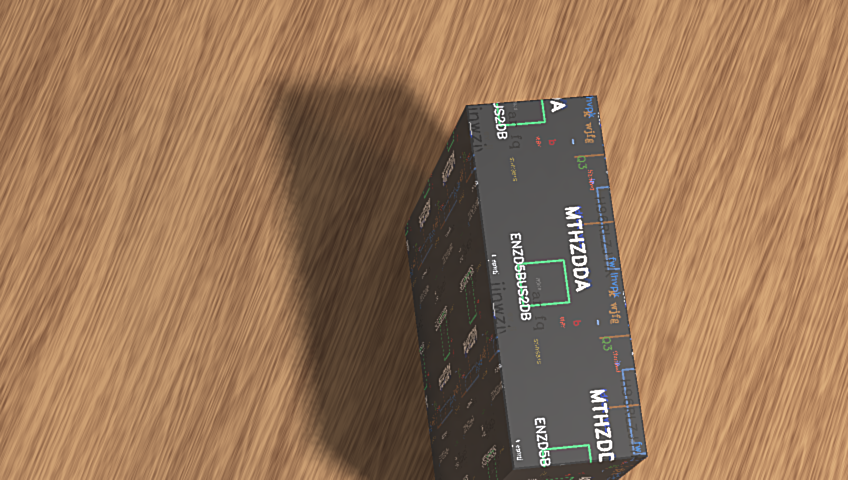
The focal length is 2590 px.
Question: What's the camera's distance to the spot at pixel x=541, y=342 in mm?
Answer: Depth: 1126 mm.

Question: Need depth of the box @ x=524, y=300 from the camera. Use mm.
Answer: Close to 1129 mm.

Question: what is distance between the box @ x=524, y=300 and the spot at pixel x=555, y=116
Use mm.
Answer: Roughly 86 mm in a straight line.

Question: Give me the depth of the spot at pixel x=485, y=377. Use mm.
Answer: Roughly 1157 mm.

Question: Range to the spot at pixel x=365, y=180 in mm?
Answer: Its depth is about 1359 mm.

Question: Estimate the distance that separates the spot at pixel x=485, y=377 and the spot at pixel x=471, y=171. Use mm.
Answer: roughly 92 mm

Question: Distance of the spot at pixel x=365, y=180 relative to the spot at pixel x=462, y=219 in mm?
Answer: Estimated: 186 mm.

